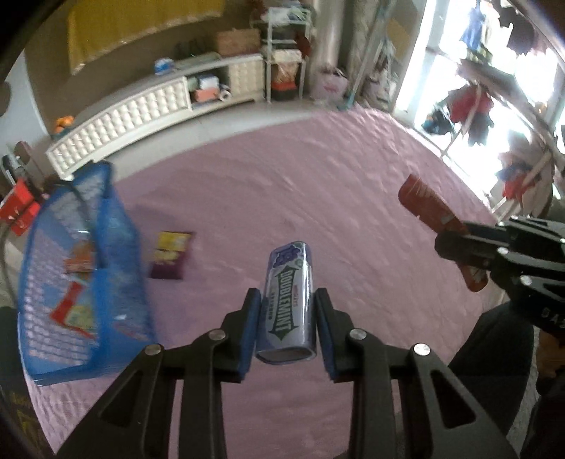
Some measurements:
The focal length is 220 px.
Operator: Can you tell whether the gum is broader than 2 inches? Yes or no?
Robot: no
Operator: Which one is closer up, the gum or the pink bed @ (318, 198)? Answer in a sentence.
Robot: The gum sits closer.
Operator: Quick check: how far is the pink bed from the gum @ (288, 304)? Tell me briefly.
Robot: Looks like 9.7 inches.
